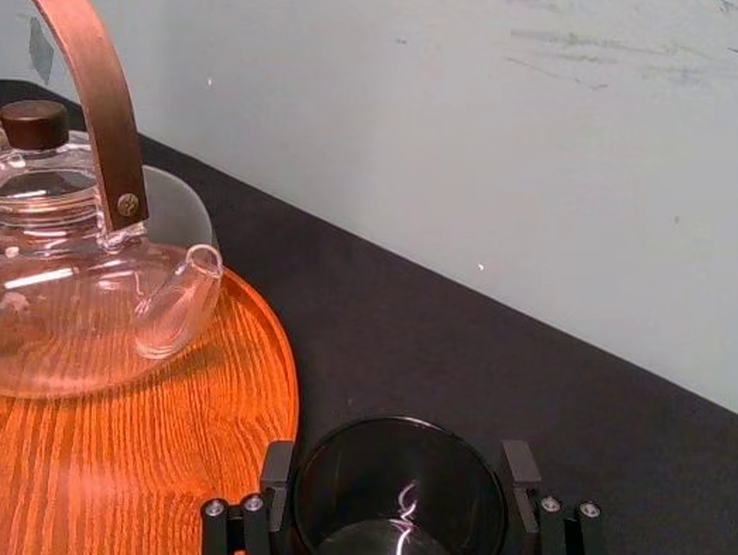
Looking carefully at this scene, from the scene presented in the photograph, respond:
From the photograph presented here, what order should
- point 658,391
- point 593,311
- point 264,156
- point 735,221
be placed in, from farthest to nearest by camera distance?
1. point 264,156
2. point 593,311
3. point 658,391
4. point 735,221

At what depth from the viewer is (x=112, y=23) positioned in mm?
578

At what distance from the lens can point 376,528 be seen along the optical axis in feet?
0.67

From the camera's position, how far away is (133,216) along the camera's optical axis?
0.24m

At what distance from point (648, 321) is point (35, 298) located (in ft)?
1.03

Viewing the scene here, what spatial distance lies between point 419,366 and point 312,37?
0.25 m

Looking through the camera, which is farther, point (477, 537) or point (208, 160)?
point (208, 160)

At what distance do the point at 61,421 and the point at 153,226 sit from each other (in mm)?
100

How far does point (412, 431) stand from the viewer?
0.638 feet

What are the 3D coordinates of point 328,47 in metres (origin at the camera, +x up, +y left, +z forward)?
(0.164, 0.029, 0.401)

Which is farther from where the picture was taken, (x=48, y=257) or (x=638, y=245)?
(x=638, y=245)

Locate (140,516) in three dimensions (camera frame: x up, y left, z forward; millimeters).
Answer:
(-95, 91, 218)

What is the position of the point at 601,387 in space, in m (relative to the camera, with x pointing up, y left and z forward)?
(-0.061, -0.129, 0.304)

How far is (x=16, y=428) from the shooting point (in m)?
0.25

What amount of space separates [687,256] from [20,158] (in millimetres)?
333

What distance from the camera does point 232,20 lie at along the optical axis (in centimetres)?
45.8

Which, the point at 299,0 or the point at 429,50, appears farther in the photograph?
the point at 299,0

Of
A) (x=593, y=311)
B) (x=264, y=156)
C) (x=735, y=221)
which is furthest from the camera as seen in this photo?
(x=264, y=156)

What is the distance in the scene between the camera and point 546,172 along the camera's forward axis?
32.6cm

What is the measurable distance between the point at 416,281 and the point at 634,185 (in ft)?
0.50

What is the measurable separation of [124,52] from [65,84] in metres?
0.17

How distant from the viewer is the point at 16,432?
0.25m

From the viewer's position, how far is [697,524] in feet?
0.76
